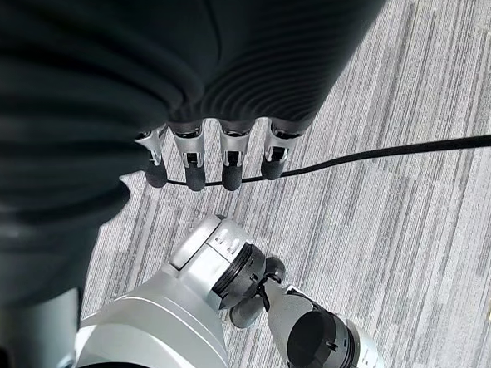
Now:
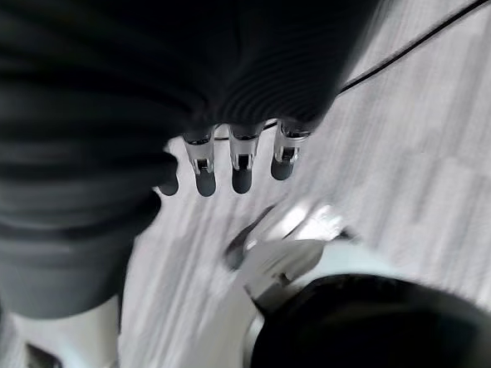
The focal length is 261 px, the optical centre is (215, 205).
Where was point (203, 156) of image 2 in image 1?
moved
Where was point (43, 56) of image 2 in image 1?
on the gripper
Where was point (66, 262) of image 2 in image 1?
on the gripper
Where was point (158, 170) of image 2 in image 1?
on the gripper
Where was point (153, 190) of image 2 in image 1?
on the gripper
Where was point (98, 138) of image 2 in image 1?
on the gripper
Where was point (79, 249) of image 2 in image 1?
on the gripper
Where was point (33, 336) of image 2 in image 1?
on the gripper
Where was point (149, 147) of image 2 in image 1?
on the gripper
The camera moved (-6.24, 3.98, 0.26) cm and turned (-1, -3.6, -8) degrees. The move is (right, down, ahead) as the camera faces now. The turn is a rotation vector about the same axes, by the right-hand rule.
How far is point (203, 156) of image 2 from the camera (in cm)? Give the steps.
In image 1: it moved, so can't triangulate
Estimated depth ≈ 19.0 cm
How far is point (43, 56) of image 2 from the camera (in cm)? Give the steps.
In image 1: it moves with the camera, so can't triangulate
Estimated depth ≈ 4.0 cm
